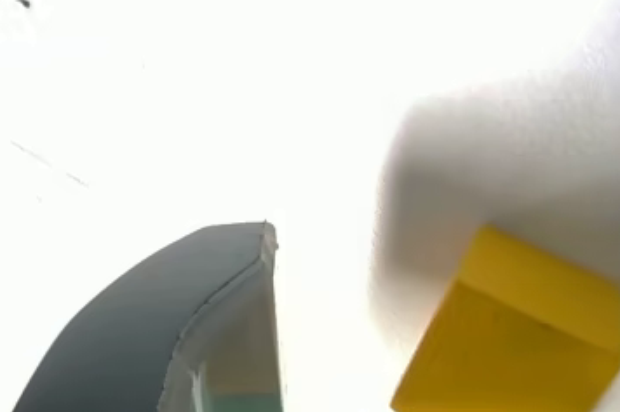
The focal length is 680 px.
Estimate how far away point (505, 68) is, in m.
0.17
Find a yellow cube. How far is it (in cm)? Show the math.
Pixel: (519, 355)
Edge pixels: (437, 313), (599, 397)
Apparent size = sqrt((599 - 437)^2 + (397 - 313)^2) = 182 px
True size ≈ 3.9 cm
Distance = focal length * true size / apparent size = 680 * 3.9 / 182 = 14.6 cm
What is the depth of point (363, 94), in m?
0.18
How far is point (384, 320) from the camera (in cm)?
20.9
